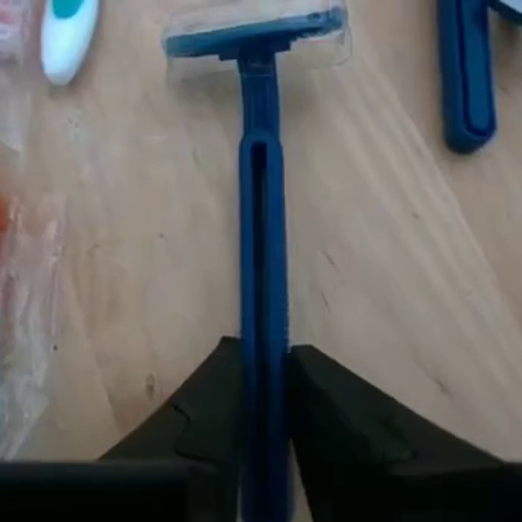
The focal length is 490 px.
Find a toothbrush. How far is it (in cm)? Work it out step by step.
Location: (61, 54)
Edge pixels: (41, 42), (90, 42)
Span in pixels = 90 - 41 = 49 px
Physical span ~ 1.0 cm
Distance from the camera = focal length * physical span / span in pixels = 490 * 1.0 / 49 = 10.0 cm
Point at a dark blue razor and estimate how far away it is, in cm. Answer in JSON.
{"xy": [247, 44], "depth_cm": 10.0}
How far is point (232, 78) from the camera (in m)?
0.107
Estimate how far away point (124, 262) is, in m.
0.097
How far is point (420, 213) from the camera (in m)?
0.102
